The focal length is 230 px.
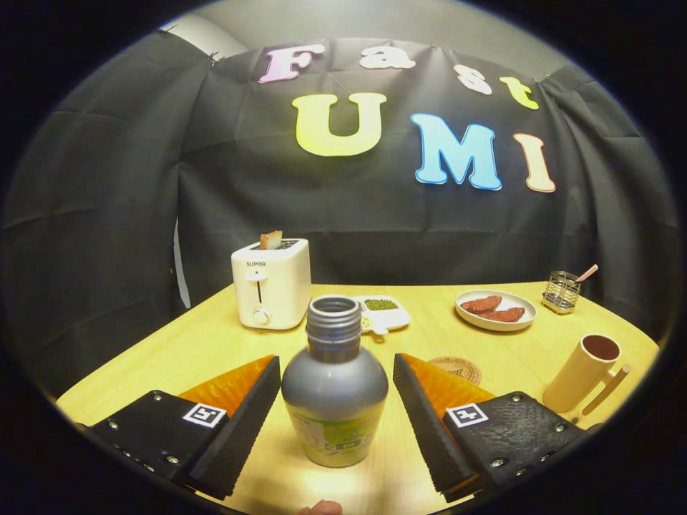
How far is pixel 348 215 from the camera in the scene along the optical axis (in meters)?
0.66

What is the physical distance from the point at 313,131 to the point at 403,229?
442 millimetres

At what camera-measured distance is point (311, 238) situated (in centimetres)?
67.6

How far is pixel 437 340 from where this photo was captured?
1.139ft

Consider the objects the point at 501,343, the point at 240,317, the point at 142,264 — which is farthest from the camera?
the point at 142,264

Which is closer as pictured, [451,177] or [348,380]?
[348,380]

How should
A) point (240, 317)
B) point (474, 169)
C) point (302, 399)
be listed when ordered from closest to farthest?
1. point (302, 399)
2. point (240, 317)
3. point (474, 169)

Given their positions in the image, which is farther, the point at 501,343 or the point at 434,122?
the point at 434,122

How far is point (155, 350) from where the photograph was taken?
0.27m

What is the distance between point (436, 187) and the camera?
0.65 m

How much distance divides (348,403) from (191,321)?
0.44 meters

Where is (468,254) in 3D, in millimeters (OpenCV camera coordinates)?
(400, -15, 678)

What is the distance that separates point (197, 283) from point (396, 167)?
0.80m

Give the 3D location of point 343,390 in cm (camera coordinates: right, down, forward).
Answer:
(0.0, 7.3, 9.6)

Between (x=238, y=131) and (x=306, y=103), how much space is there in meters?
0.25

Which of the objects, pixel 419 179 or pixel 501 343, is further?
pixel 419 179

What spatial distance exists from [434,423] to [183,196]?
89.5 centimetres

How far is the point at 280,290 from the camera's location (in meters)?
0.36

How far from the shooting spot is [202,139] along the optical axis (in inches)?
24.32

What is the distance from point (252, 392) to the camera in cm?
9.1

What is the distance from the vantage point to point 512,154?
603 mm

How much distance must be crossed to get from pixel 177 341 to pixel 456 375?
44.8cm

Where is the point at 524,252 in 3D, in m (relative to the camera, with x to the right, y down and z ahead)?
(0.656, -0.028, 0.668)
